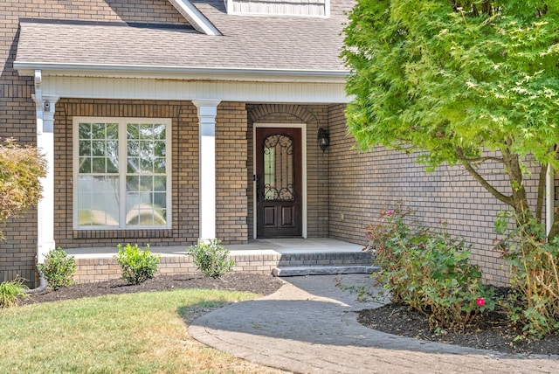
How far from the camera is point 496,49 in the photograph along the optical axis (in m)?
5.83

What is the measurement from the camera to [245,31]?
13.5 meters

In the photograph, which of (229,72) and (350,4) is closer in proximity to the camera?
(229,72)

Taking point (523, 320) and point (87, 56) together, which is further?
point (87, 56)

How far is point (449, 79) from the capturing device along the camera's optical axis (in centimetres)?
596

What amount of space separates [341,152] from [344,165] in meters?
0.28

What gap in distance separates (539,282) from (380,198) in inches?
266

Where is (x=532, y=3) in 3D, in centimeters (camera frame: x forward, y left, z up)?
(588, -206, 150)

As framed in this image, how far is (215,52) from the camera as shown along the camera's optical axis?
11984mm

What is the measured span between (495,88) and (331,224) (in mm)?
9694

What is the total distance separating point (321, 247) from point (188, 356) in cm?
713

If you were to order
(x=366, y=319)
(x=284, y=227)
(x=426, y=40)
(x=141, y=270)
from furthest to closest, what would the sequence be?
(x=284, y=227), (x=141, y=270), (x=366, y=319), (x=426, y=40)

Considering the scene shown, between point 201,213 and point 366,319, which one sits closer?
point 366,319

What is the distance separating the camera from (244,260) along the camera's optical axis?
1189 cm

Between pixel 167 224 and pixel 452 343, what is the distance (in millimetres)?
8219

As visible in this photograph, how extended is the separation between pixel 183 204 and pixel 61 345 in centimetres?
703

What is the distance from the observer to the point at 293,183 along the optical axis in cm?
1532

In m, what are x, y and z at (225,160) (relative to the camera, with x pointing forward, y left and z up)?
(13.80, 1.03, 0.51)

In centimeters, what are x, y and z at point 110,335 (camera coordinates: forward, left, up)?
(707, 165, -146)

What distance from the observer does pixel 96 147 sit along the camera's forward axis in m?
13.4

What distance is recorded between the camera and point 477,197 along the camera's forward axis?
383 inches

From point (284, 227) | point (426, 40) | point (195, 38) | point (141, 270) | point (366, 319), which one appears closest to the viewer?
point (426, 40)

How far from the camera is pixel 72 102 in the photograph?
13195mm
